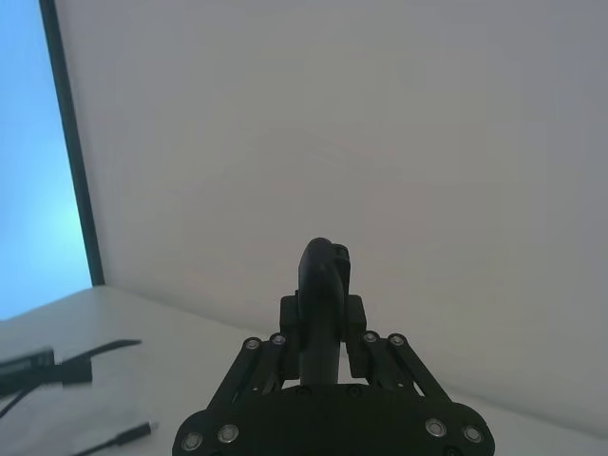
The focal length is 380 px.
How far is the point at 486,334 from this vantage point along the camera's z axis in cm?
36.7

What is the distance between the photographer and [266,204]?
1.573ft

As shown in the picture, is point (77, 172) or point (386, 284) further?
point (77, 172)

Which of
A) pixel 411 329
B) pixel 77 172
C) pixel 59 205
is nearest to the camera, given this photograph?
pixel 411 329

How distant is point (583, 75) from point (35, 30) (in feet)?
2.905

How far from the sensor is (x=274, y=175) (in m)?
0.463

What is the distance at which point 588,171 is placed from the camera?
0.964ft

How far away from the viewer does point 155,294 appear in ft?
2.182

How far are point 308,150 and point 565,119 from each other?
24.3cm

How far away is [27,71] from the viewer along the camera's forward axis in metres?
0.769

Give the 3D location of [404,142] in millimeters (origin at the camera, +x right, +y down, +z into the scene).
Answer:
(101, -85, 368)

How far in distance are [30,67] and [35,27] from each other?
0.087 metres

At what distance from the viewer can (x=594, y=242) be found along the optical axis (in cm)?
30.1

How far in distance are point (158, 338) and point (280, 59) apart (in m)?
0.387

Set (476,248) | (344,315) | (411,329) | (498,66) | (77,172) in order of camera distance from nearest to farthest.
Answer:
(344,315) → (498,66) → (476,248) → (411,329) → (77,172)

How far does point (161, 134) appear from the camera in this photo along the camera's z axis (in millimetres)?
557

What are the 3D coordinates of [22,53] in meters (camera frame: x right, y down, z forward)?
(-0.574, -0.359, 0.762)

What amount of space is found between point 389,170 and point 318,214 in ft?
0.331

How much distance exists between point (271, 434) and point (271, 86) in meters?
0.405

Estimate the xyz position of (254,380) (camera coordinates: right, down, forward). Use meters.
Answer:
(-0.016, 0.051, 0.125)

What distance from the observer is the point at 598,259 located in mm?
302

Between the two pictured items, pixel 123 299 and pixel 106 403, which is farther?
pixel 123 299

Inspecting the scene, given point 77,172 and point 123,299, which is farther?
point 77,172
